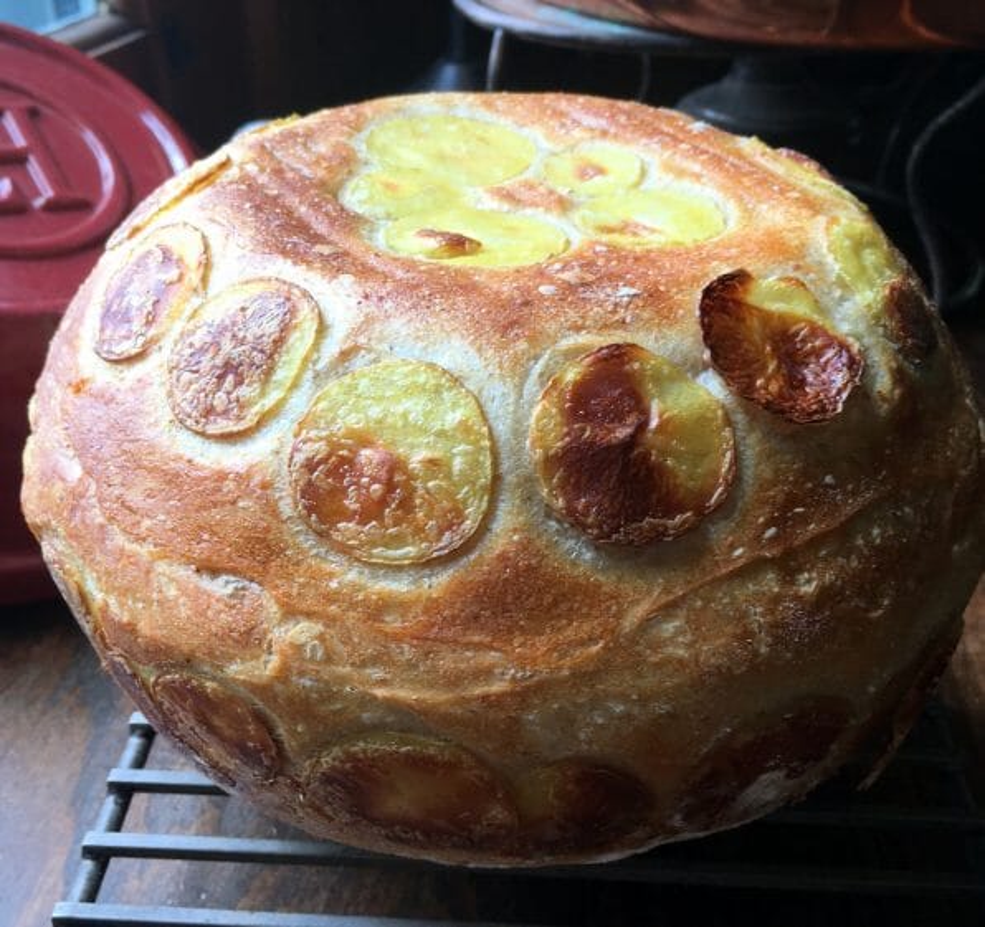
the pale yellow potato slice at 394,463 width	0.046 m
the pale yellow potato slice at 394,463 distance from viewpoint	0.385 m
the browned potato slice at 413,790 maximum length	0.048 m
